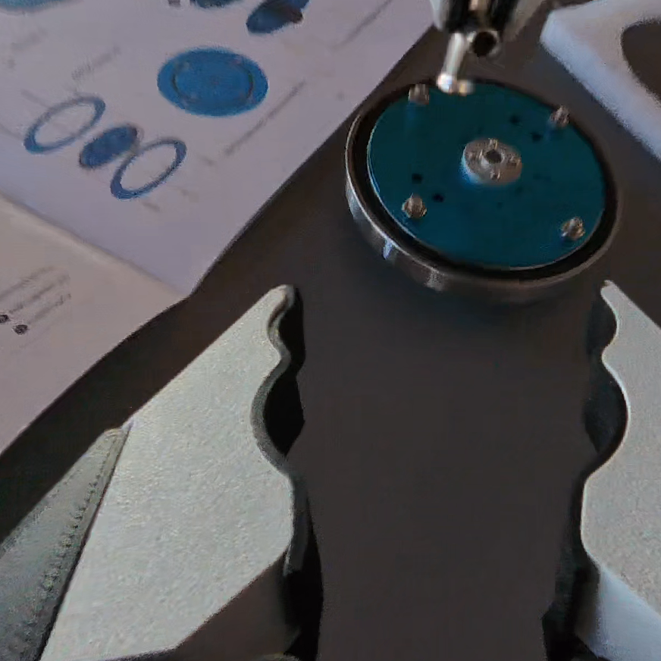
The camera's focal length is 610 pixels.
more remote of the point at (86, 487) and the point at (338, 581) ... the point at (338, 581)
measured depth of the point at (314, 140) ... 0.236 meters
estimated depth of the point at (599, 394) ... 0.095 meters
